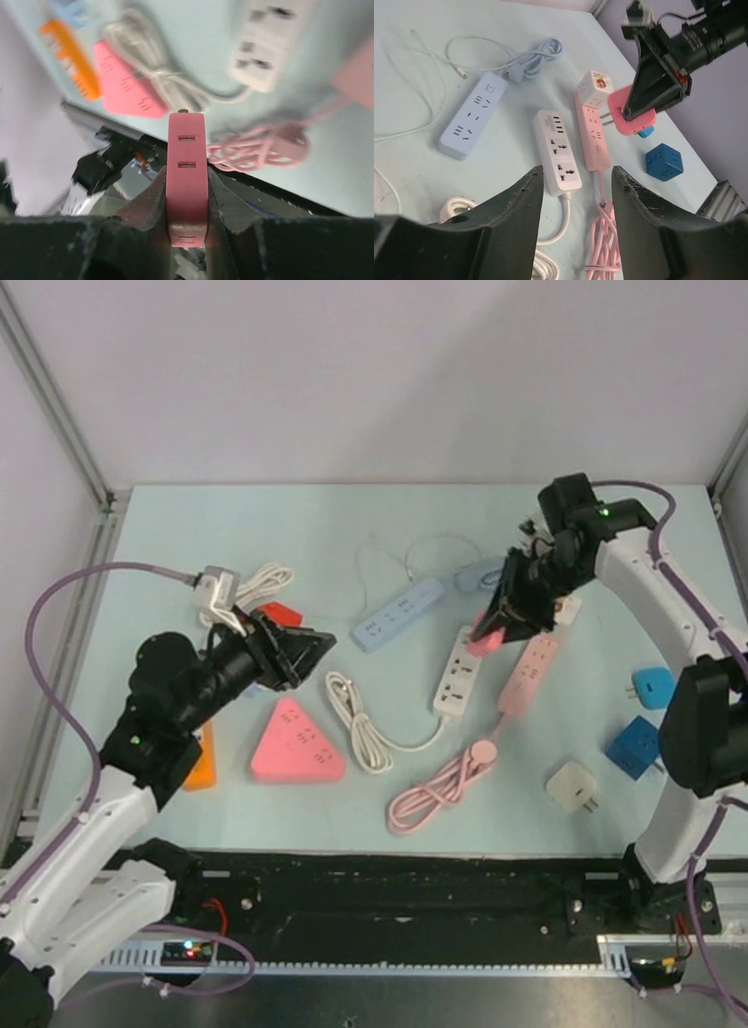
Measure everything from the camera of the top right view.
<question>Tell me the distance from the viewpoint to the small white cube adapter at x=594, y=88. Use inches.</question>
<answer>About 19.6 inches.</answer>
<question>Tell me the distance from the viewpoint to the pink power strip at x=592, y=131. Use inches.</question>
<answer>About 20.3 inches.</answer>
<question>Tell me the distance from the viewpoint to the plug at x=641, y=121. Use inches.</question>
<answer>About 12.9 inches.</answer>
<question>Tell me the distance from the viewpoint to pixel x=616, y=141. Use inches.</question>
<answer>About 22.9 inches.</answer>
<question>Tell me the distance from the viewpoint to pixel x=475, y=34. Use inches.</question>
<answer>About 21.1 inches.</answer>
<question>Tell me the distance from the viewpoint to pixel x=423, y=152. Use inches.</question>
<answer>About 14.3 inches.</answer>
